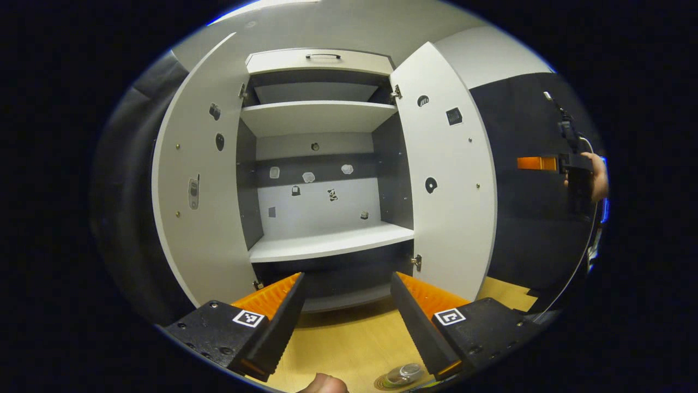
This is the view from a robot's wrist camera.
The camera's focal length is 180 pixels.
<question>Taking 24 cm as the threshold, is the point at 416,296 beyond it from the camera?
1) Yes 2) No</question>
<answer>2) No</answer>
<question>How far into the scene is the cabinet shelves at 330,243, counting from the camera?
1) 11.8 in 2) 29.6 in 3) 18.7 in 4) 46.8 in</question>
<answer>3) 18.7 in</answer>
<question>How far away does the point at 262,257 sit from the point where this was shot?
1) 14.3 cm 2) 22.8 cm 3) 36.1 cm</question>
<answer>3) 36.1 cm</answer>
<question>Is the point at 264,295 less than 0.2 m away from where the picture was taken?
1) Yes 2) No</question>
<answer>1) Yes</answer>
